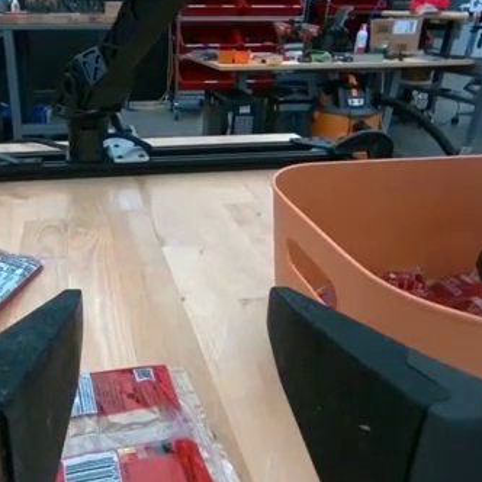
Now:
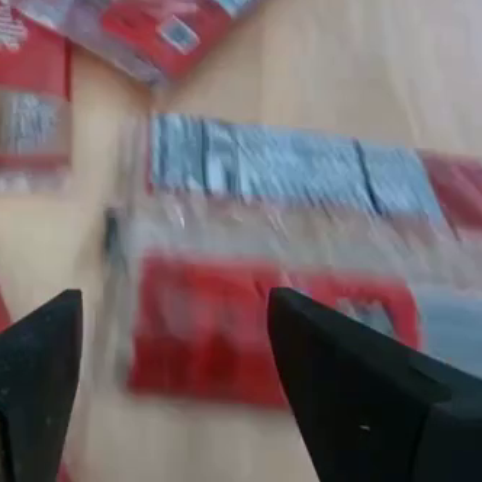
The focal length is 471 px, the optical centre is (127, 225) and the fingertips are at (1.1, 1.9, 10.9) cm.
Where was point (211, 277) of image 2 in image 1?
out of view
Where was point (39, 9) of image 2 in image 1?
out of view
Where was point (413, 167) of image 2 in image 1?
[84, 385]
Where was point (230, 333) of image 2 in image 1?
out of view
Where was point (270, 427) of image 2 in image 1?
out of view
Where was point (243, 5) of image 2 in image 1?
out of view
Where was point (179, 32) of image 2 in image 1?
out of view
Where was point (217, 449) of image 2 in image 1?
out of view
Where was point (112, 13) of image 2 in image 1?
out of view
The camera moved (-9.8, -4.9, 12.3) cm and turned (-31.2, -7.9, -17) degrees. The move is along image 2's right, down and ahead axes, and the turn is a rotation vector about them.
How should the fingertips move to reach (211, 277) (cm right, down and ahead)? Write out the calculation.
Match in image 1: out of view, so can't triangulate
Depth by eye ≈ 13.8 cm
Right of the camera = (x − centre x) × depth / focal length = (211 − 127) × 13.8 / 471 = 2.5 cm
Down from the camera = (y − centre y) × depth / focal length = (277 − 225) × 13.8 / 471 = 1.5 cm
Offset = (right, down, depth) − fingertips = (2.5, 1.5, 13.8) − (1.1, 1.9, 10.9) = (1.4, -0.4, 2.9) cm
Between the fingers? no
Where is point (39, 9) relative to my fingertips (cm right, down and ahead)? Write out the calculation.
Match in image 1: out of view, so can't triangulate
Depth by eye ≈ 19.2 cm
Right of the camera = (x − centre x) × depth / focal length = (39 − 127) × 19.2 / 471 = -3.6 cm
Down from the camera = (y − centre y) × depth / focal length = (9 − 225) × 19.2 / 471 = -8.8 cm
Offset = (right, down, depth) − fingertips = (-3.6, -8.8, 19.2) − (1.1, 1.9, 10.9) = (-4.7, -10.7, 8.3) cm
Between the fingers? no
